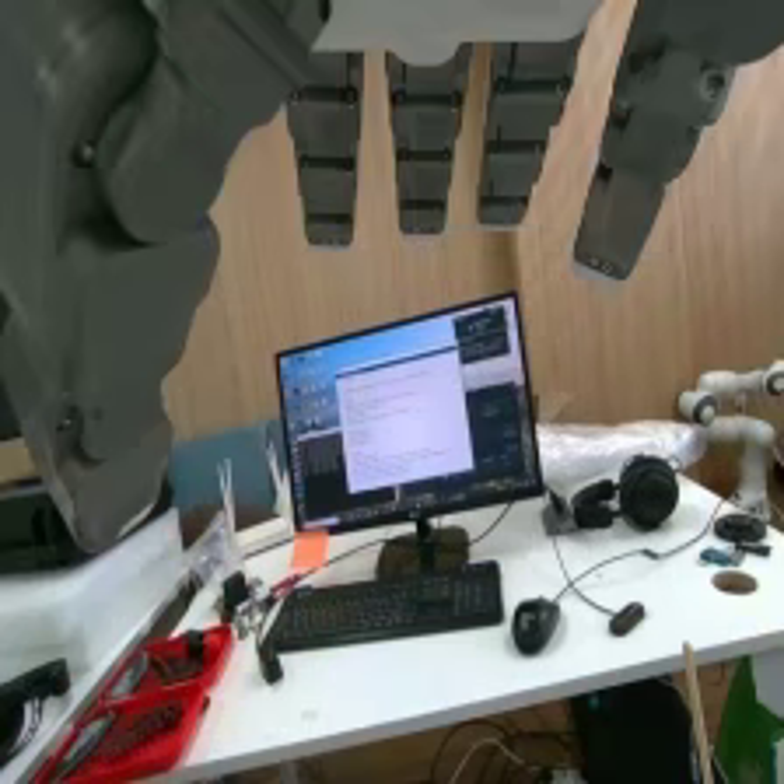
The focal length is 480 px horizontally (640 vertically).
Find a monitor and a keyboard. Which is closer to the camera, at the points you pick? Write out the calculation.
Monitor: pixel (425, 418), depth ~ 102.2 cm
Keyboard: pixel (372, 610), depth ~ 89.1 cm
Depths: 89.1 < 102.2
Closer to the camera: keyboard
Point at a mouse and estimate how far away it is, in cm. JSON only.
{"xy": [533, 621], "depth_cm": 72.9}
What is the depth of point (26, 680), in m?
0.87
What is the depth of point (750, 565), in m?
0.78
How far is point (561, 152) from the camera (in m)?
2.42
